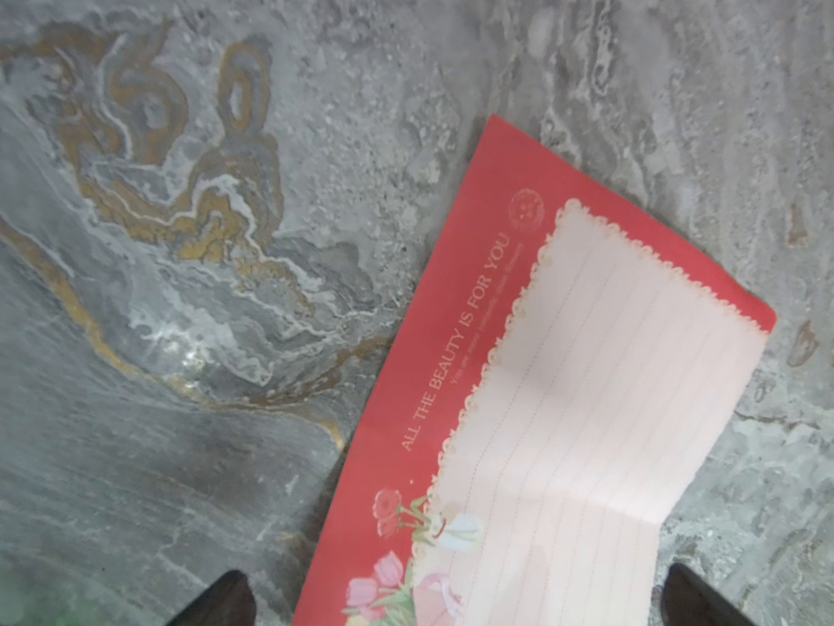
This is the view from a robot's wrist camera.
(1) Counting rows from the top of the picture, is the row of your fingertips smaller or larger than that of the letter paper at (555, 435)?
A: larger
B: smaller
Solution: A
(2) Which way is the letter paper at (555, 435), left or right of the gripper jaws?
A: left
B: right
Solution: B
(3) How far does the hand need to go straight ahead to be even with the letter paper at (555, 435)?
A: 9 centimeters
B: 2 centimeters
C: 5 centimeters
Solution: C
